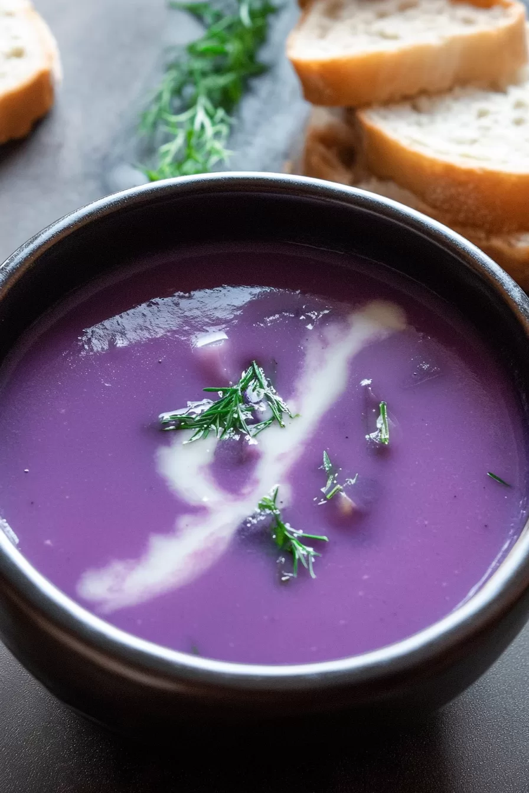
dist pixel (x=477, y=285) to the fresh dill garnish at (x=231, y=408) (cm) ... 7.3
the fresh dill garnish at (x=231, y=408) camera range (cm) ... 35.3
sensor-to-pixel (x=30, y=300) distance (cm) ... 37.3
